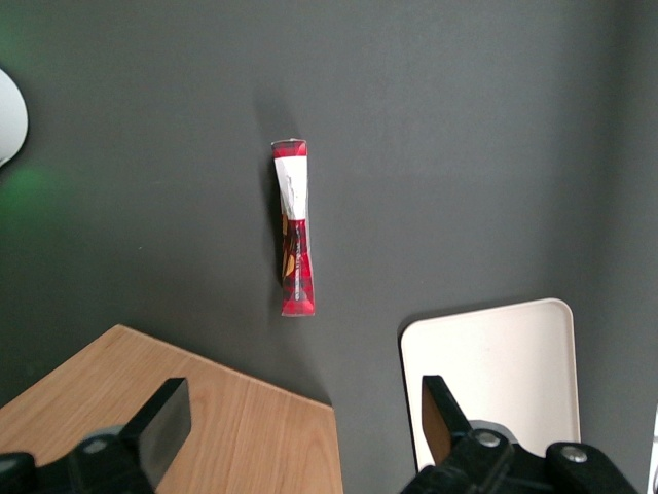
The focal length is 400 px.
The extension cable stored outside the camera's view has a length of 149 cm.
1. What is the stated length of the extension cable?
149 cm
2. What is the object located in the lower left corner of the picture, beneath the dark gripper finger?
It is a flat, light brown wooden board or panel with a visible grain.
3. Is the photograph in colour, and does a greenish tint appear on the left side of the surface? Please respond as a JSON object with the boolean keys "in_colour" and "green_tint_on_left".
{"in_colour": true, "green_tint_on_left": true}
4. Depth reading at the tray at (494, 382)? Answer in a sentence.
In this image, the depth of the tray at (494, 382) is roughly 24.5 in.
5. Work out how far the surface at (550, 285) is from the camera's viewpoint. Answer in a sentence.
The z-distance from the camera to the surface at (550, 285) is 23.8 in.
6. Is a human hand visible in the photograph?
No, a human hand is not visible in the photograph.
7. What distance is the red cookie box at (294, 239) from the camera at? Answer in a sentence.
The red cookie box at (294, 239) sits 18.6 in from the camera.
